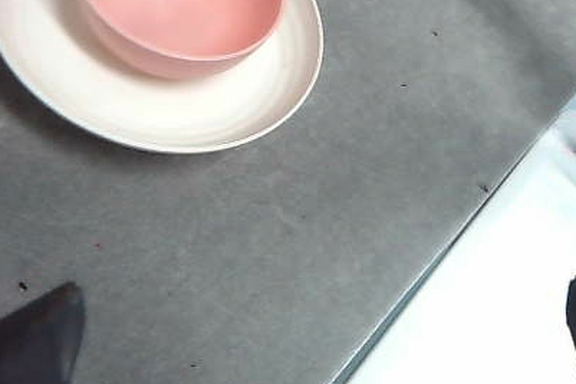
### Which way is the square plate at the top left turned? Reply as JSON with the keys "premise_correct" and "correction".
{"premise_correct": false, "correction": "The plate at the top left is round, not square."}

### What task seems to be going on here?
The robot or gripper seems to be handling dishes, perhaps stacking a bowl on a plate, though the photo alone doesn't make the exact task certain.

### Say how far the tool tip is from the plate at (46, 32). Answer in millimetres. Digits only.
362

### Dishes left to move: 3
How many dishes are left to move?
There are 3 dishes left to move.

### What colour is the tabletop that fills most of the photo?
Grey

